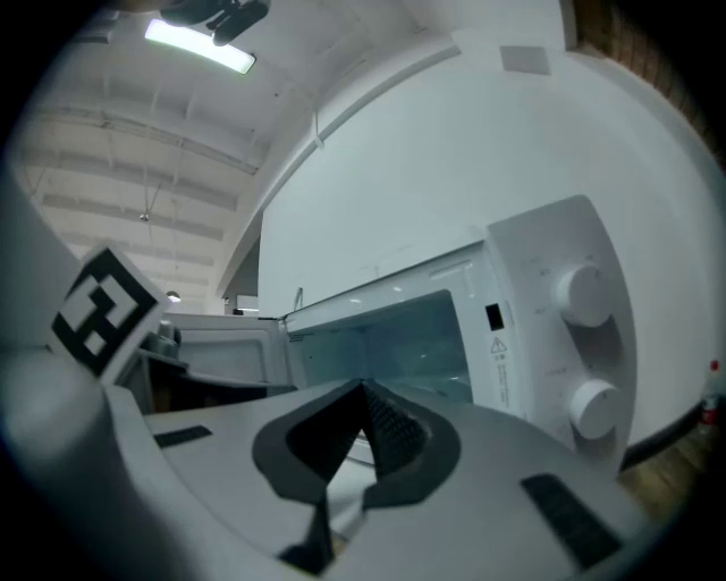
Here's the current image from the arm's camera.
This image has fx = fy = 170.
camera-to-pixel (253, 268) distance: 2.79 m
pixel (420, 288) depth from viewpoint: 0.16 m
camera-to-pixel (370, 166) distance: 0.70 m
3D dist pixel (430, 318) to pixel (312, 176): 1.21 m
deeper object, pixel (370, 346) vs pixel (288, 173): pixel (288, 173)
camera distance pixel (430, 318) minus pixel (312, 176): -0.64 m
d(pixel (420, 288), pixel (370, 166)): 0.82 m
